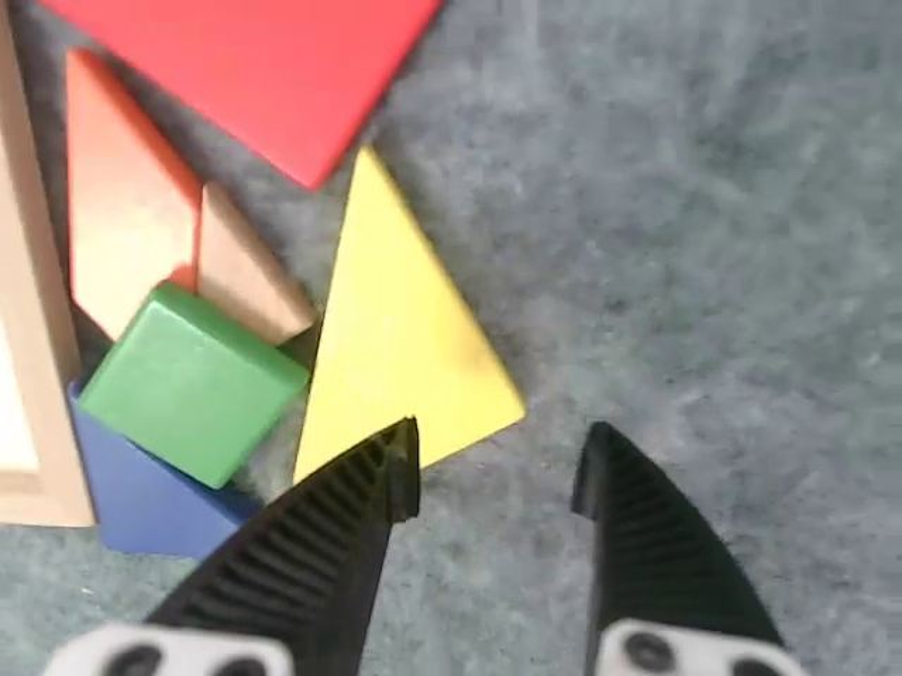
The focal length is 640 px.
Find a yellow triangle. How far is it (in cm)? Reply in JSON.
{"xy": [405, 351], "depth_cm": 15.0}
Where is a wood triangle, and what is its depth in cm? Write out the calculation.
Pixel: (243, 278)
Edge pixels: (202, 229), (288, 339)
Apparent size = sqrt((288 - 202)^2 + (339 - 229)^2) = 140 px
Actual size: about 3.0 cm
Depth = focal length * actual size / apparent size = 640 * 3.0 / 140 = 13.7 cm
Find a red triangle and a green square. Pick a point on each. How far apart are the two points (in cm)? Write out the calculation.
Red triangle: pixel (133, 189), depth: about 13.4 cm
Green square: pixel (195, 387), depth: about 14.4 cm
Offset across the image: about 4.3 cm
Depth offset = 14.4 - 13.4 = 1.0 cm
Total distance = sqrt(offset across the image^2 + depth offset^2) = sqrt(4.3^2 + 1.0^2) = 4.4 cm
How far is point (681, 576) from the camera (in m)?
0.086
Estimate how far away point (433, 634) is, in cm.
18.7
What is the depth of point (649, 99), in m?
0.128
